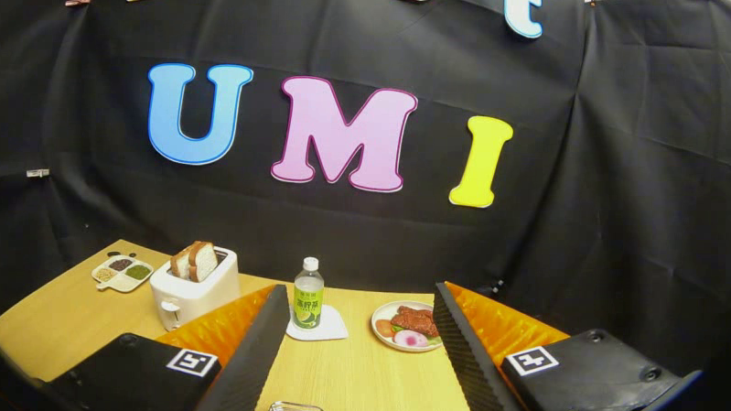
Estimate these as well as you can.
Question: How much distance separates the camera from the divided tray at (123,272)? (in inches) Number only.
Answer: 24.4

Question: Is the gap between the camera and the spot at pixel (312,371) smaller than 30 inches?
Answer: yep

Question: How far are the boxy white toaster at (191,290) and the divided tray at (123,272) from each other? (in inches) Number only.
Answer: 15.9

Question: What's the distance to the boxy white toaster at (191,290) from the camera position? (in inches) Number only.
Answer: 18.0

Question: How far is the plastic bottle at (308,295) away from the white coaster at (323,329)? (in inches) Number only.
Answer: 5.0

Question: Which one's further back, the spot at pixel (341,1) or the spot at pixel (552,128)?
Answer: spot at pixel (552,128)

Question: Where along the depth axis is the spot at pixel (606,214), counting from the camera? (in inches) Number only.
Answer: 29.3

